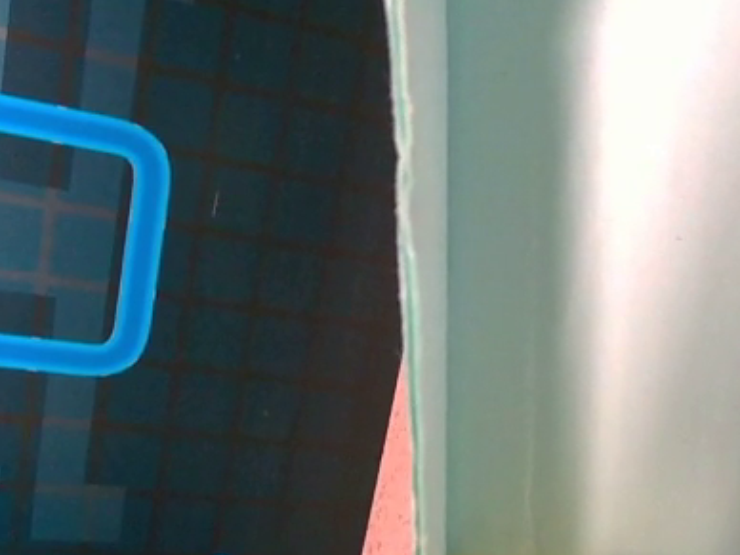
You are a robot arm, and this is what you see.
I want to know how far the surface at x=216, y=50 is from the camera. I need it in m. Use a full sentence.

Relative to the camera, the surface at x=216, y=50 sits at a depth of 0.386 meters.

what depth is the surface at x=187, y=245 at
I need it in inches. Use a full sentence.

The surface at x=187, y=245 is at a depth of 15.7 inches.

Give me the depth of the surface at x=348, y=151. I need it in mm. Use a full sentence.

The range from the camera to the surface at x=348, y=151 is 409 millimeters.

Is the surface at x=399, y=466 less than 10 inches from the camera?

No.

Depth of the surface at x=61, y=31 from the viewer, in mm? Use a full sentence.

The surface at x=61, y=31 sits 370 millimeters from the camera.

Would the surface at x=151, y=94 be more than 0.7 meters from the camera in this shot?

No.

